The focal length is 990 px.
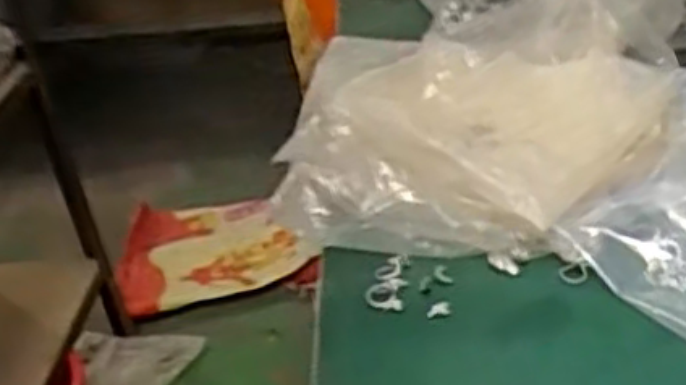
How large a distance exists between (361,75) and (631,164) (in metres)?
0.36

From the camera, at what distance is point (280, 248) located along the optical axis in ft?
6.74

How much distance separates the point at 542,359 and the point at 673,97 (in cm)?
31.5

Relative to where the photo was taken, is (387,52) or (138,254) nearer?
(387,52)

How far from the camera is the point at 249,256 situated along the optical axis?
2069 millimetres

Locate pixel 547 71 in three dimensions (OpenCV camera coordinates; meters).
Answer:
(0.205, -0.121, 0.979)

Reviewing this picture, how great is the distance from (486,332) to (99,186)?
1942mm

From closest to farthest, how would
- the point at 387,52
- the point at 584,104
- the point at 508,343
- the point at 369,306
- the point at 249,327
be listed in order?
the point at 508,343, the point at 369,306, the point at 584,104, the point at 387,52, the point at 249,327

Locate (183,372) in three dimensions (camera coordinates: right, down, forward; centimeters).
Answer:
(-27.8, 32.3, 180.2)

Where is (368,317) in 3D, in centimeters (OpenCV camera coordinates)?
(1.9, 9.0, 71.2)

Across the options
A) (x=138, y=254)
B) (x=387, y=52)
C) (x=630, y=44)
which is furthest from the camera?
(x=138, y=254)

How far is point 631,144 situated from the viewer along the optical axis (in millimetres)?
823

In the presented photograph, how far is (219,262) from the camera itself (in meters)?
2.08

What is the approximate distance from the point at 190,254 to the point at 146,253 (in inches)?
4.44

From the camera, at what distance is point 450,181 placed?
32.60 inches

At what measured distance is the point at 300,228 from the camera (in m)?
0.78

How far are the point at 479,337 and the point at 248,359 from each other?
120.7 cm

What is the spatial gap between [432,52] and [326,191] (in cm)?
35.8

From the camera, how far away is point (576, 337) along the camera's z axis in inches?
25.72

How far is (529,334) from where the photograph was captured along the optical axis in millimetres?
661

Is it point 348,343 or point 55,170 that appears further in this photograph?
point 55,170

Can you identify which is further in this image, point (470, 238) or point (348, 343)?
point (470, 238)

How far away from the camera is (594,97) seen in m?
0.89
